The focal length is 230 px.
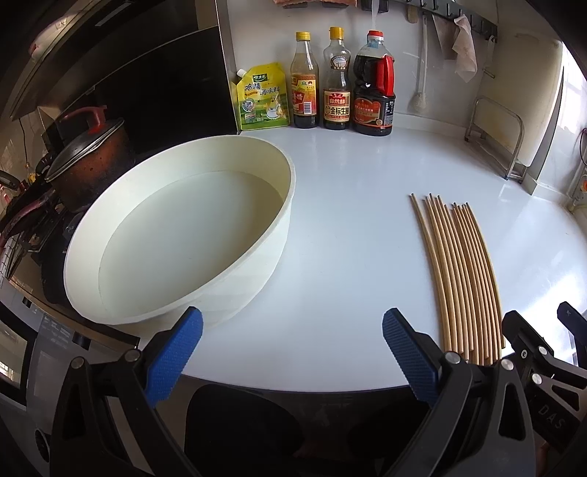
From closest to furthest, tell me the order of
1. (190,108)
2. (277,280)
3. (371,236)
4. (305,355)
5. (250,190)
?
(305,355) → (277,280) → (371,236) → (250,190) → (190,108)

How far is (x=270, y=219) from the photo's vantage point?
0.247m

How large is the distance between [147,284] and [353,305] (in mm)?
212

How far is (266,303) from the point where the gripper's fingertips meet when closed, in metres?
0.084

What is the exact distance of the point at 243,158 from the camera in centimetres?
30.0

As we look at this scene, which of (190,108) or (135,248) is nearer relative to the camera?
(135,248)

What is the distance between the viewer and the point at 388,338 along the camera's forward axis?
3.96 inches

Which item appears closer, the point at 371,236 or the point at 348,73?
the point at 371,236

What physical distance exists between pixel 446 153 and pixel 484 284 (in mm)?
366

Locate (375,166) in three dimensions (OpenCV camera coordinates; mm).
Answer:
(145, -142, 362)

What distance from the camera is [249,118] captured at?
498 millimetres

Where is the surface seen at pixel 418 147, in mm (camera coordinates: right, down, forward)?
(284, -223, 418)

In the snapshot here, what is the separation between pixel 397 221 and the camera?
26.9 cm

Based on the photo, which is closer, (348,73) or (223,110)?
(348,73)

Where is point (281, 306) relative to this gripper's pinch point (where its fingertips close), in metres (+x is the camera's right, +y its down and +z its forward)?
(-0.010, 0.021, 0.075)

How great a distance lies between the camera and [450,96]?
0.405 metres

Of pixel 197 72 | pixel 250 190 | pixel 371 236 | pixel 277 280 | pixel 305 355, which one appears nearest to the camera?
pixel 305 355

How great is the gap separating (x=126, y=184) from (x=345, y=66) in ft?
1.578

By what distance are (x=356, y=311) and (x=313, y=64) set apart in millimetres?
498

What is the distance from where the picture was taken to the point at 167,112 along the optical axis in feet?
1.434

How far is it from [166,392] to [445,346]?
0.216m

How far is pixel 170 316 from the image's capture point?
12.3 cm

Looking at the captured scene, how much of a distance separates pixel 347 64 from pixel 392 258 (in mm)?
428

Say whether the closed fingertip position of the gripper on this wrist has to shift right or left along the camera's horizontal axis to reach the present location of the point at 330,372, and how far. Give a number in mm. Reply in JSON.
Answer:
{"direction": "right", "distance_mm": 31}

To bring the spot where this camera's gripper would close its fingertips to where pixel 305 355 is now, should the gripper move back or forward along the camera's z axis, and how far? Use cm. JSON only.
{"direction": "forward", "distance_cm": 4.3}

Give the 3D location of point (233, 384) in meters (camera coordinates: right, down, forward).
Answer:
(-0.050, 0.116, 0.158)

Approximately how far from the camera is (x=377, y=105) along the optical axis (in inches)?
15.55
